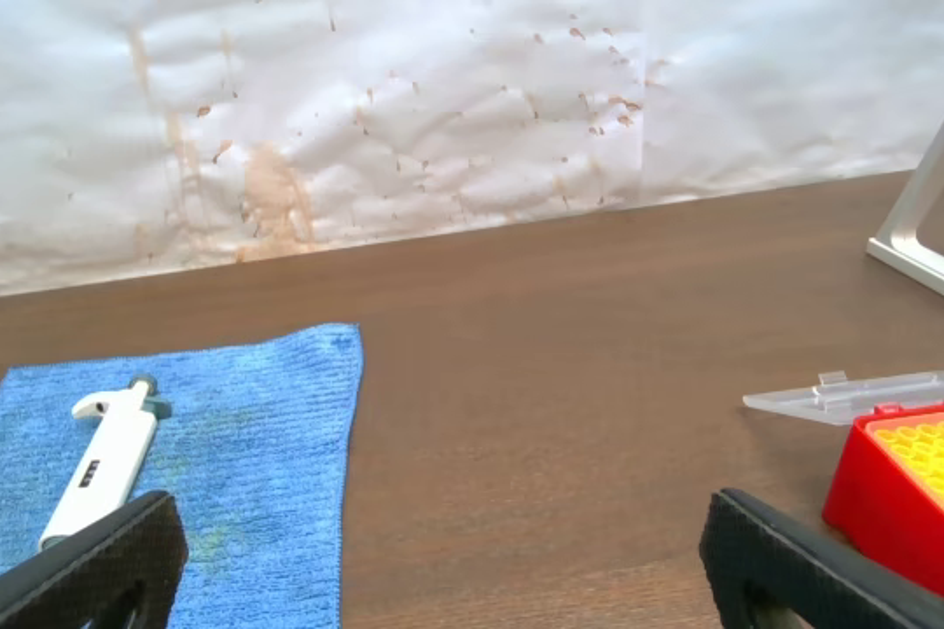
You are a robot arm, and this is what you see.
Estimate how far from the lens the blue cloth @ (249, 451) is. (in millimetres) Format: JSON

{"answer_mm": 356}

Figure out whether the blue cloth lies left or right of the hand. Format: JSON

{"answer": "left"}

